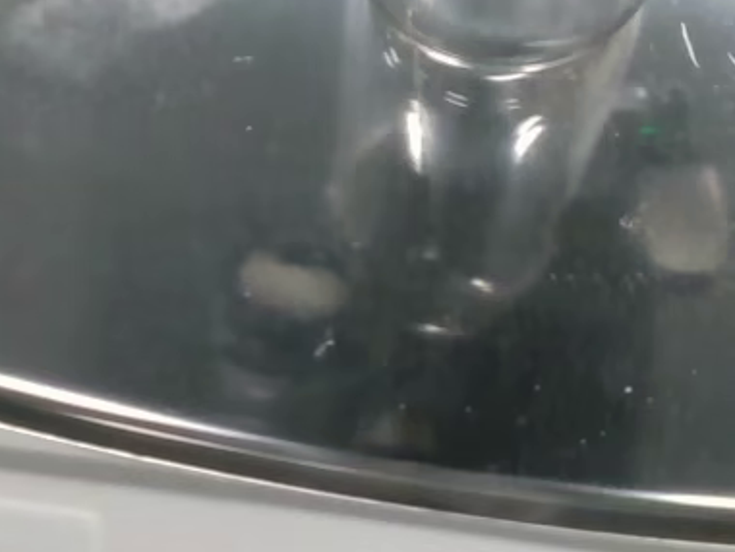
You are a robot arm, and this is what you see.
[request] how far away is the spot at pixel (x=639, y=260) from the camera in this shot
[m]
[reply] 0.171 meters
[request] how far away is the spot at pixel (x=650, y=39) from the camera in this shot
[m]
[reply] 0.183 meters
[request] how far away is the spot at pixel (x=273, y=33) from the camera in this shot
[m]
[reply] 0.184 meters
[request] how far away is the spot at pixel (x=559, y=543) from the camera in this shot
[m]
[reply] 0.171 meters
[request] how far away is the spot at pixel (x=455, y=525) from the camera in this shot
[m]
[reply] 0.172 meters
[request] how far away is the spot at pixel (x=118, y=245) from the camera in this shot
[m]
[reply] 0.172 meters
